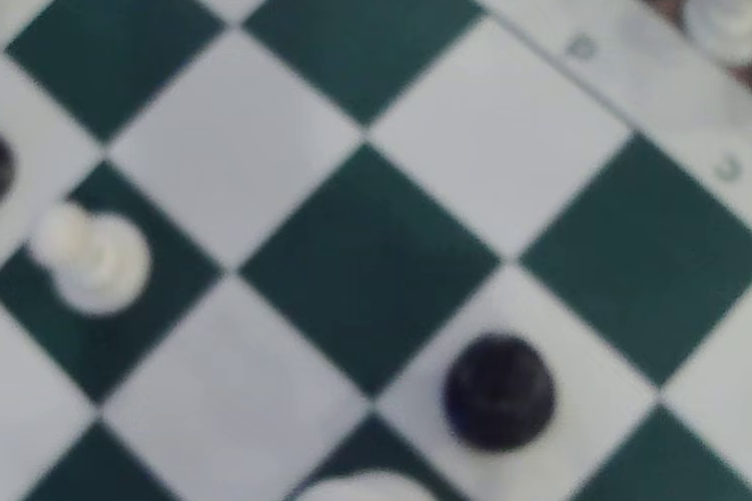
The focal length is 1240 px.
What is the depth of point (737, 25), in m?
0.215
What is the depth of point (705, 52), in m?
0.222
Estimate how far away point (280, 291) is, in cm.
22.5
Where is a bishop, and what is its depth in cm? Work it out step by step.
Pixel: (497, 392)
Edges: (442, 393), (555, 393)
Size in pixels = 555 - 442 = 113 px
Physical size ≈ 1.9 cm
Depth = focal length × physical size / size in pixels = 1240 × 1.9 / 113 = 20.8 cm
